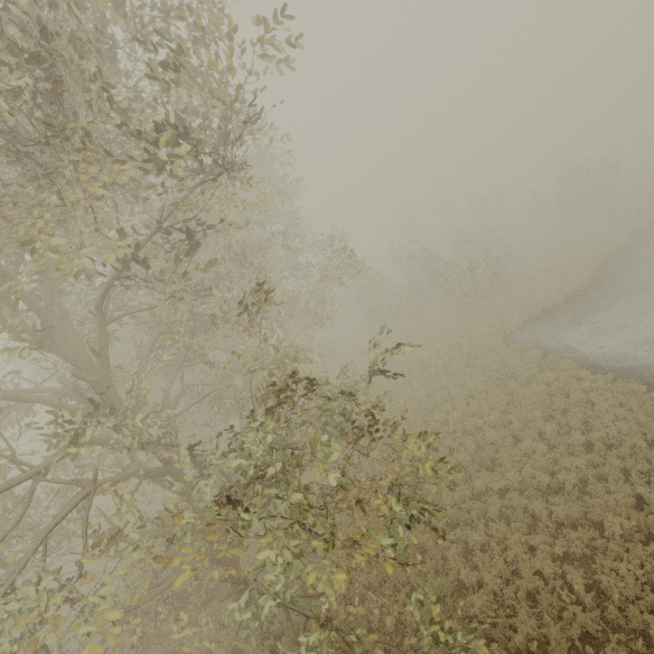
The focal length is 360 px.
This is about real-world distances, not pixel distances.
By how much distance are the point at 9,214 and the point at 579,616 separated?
1327cm

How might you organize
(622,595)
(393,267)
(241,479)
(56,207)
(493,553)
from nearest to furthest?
(56,207)
(241,479)
(622,595)
(493,553)
(393,267)

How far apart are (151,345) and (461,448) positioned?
11845 millimetres

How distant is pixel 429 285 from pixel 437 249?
20.6 m

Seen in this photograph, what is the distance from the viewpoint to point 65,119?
4.06 meters

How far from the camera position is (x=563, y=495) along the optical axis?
1162cm

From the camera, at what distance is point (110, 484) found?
23.1 ft

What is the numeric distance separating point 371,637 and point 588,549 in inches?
270

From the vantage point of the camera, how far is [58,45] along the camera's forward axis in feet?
12.8

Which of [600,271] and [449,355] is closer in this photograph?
[449,355]

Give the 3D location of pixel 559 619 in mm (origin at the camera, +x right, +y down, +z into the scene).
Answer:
(5739, 7203, 8933)

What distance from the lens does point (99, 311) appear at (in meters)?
7.16

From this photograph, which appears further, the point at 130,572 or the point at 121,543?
the point at 121,543

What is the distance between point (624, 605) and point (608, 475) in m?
3.89

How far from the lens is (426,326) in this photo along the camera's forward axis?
88.3 feet

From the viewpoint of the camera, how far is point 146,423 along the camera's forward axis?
620cm

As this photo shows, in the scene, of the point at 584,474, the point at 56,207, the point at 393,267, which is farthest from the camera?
the point at 393,267

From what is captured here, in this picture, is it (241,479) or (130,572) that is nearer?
(241,479)

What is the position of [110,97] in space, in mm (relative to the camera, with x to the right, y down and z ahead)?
(-2314, -2456, 3806)
